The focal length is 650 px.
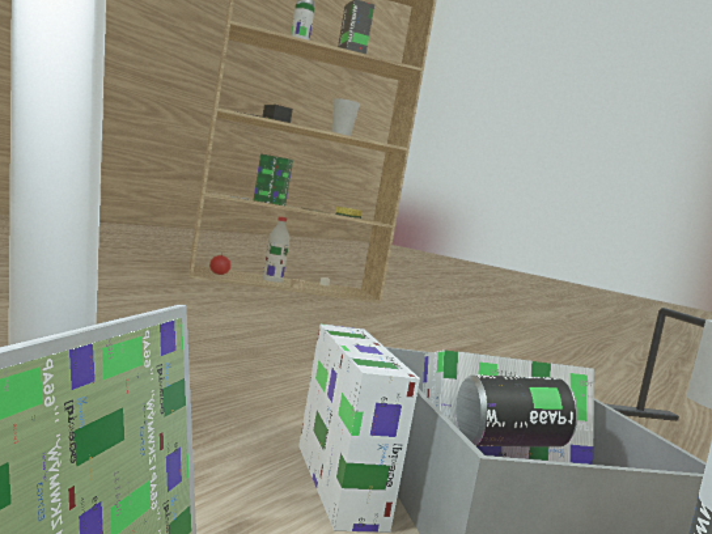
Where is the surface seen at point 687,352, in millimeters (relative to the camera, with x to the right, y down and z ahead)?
(1156, 299, 2263)

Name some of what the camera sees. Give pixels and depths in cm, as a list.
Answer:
- box (357, 428): 61.3 cm
- can (516, 411): 66.3 cm

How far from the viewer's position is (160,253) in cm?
241.9

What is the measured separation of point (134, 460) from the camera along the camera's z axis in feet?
1.438

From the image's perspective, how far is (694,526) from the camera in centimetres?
43.8

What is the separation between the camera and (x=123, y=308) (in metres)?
1.413

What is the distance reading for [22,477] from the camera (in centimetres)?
33.7

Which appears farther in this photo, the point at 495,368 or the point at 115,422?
the point at 495,368

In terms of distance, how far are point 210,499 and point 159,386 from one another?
22.3 cm

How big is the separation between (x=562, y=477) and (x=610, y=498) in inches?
2.17

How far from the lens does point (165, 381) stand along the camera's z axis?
1.578 ft

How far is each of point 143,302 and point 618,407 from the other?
1.040 m

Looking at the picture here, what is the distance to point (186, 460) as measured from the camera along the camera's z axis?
51.0 centimetres

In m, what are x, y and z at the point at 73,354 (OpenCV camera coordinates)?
(-0.163, 0.050, 0.379)

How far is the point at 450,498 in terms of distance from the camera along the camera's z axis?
1.929 feet

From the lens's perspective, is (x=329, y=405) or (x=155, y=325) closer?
(x=155, y=325)

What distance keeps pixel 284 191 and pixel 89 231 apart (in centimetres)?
162.6

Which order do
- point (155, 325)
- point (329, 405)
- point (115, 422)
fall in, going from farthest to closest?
point (329, 405), point (155, 325), point (115, 422)
